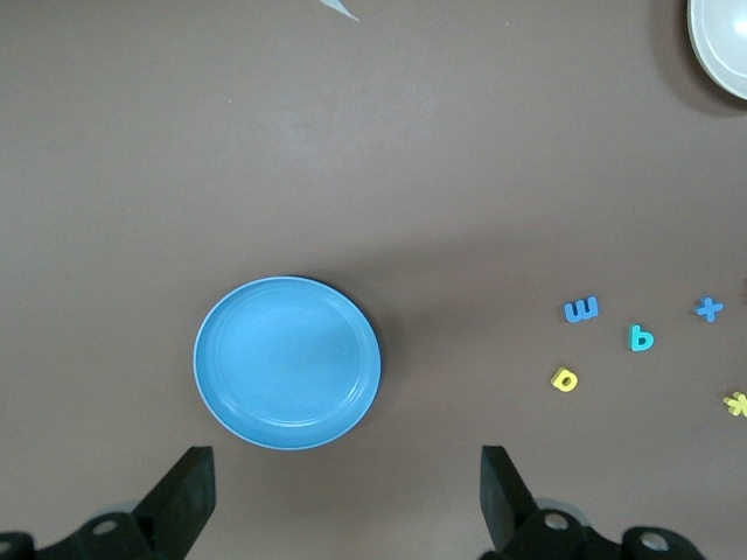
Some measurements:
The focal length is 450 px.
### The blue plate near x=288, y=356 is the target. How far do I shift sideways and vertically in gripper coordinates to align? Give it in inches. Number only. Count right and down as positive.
-3, 2

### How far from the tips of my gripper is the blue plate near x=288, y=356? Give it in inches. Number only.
14

